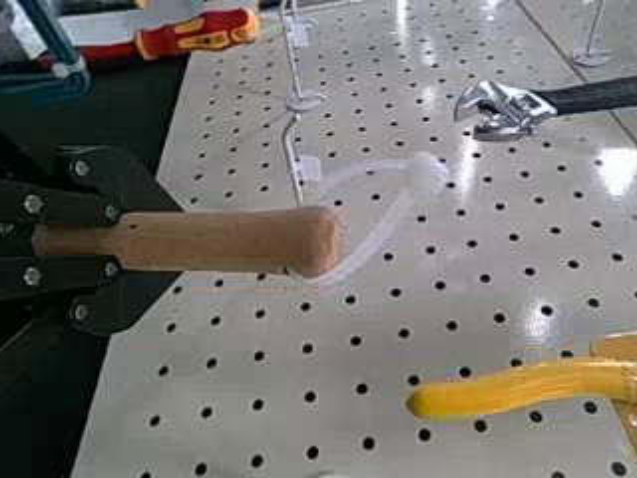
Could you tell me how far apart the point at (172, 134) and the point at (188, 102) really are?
5.4 centimeters.
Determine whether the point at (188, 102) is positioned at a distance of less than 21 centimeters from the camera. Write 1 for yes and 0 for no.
0
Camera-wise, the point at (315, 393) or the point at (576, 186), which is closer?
The point at (315, 393).
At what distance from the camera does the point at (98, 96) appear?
53.1 centimeters.
